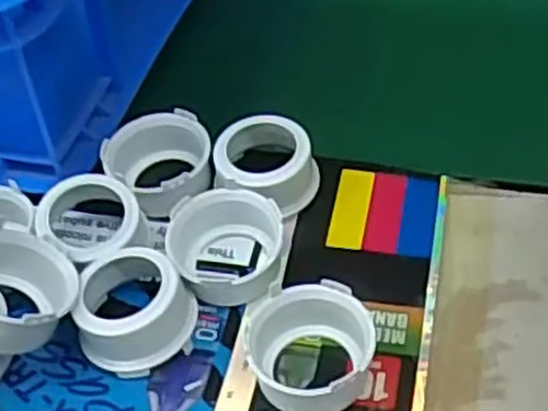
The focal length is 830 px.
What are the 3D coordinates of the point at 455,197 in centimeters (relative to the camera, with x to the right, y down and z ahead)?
(9.2, -0.4, 41.7)

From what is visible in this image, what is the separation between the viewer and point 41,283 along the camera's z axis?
0.378 meters

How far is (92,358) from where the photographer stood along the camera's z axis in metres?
0.370

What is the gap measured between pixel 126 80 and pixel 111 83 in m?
0.013

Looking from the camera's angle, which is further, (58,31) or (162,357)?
(58,31)

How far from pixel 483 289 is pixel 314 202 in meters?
0.095

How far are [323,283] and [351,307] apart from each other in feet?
0.055

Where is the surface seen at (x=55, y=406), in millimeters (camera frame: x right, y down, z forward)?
(-94, 86, 358)

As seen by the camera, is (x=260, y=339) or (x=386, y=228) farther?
(x=386, y=228)

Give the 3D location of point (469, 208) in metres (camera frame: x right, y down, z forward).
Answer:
(0.098, 0.002, 0.412)

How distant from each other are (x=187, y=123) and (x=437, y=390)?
18.3 centimetres

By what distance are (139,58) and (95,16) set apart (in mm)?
50

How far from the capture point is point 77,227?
0.424 m

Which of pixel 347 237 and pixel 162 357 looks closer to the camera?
pixel 162 357

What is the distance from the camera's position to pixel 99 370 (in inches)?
14.48

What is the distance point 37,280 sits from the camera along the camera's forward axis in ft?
1.240

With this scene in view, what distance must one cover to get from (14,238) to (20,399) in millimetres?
70

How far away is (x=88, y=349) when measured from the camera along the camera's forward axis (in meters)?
0.372

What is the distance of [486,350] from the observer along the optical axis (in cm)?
36.1

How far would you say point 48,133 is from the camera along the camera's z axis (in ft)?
1.351

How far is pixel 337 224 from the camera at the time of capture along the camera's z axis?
41.2 cm
